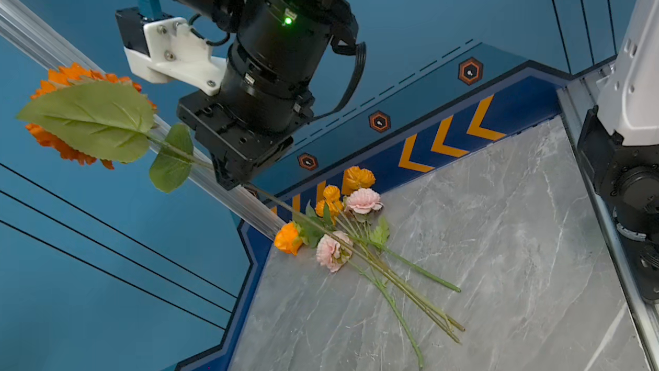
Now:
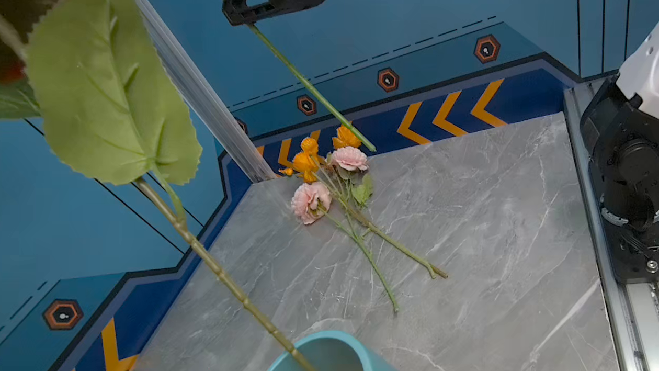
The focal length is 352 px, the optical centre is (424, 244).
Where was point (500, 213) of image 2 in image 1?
[514, 242]
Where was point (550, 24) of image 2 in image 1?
[530, 32]
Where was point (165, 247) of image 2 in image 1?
[205, 328]
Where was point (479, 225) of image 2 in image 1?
[495, 258]
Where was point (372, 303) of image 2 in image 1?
[405, 358]
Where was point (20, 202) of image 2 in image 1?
[74, 328]
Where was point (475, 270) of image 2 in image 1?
[499, 309]
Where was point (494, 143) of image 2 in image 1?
[495, 163]
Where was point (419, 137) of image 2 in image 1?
[422, 166]
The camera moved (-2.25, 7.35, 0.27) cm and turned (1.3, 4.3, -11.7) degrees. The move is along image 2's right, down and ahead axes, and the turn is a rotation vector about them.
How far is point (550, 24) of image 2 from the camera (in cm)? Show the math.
Same point in image 1: (530, 32)
Lens distortion: small, but non-square pixels can throw off triangulation
Estimated depth ≈ 58.7 cm
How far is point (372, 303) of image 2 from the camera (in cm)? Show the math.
Same point in image 1: (405, 358)
Lens distortion: small, but non-square pixels can throw off triangulation
Estimated depth ≈ 48.8 cm
